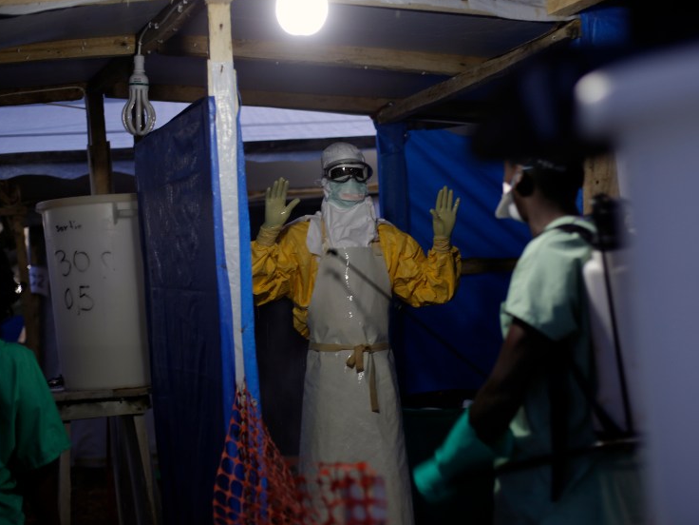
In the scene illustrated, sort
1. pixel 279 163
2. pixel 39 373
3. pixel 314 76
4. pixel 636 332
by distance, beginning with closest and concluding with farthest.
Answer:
pixel 636 332 < pixel 39 373 < pixel 314 76 < pixel 279 163

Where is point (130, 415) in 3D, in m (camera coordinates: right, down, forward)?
(-1.13, 0.78, 4.42)

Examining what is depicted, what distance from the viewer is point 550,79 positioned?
1135mm

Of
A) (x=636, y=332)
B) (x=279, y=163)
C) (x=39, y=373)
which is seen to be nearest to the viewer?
(x=636, y=332)

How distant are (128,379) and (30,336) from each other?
381cm

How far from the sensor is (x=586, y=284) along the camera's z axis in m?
1.83

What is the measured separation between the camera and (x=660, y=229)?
80cm

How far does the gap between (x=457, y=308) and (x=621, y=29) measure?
8.98 ft

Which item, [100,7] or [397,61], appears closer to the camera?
[100,7]

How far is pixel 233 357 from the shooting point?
124 inches

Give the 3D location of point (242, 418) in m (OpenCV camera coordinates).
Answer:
(-0.39, 0.57, 3.12)

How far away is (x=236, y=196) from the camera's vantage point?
317 centimetres

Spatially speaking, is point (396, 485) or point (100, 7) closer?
point (100, 7)

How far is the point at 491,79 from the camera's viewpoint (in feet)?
14.7

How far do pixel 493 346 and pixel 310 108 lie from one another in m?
2.12

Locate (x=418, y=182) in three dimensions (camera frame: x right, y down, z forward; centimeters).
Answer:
(49, -57, 601)

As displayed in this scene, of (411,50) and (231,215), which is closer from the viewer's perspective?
(231,215)

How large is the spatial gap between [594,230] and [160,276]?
102 inches

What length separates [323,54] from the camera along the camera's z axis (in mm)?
4510

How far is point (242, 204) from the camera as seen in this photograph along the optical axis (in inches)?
126

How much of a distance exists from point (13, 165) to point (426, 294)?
3.77 m

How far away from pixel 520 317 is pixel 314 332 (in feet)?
8.79

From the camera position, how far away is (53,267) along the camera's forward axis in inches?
173
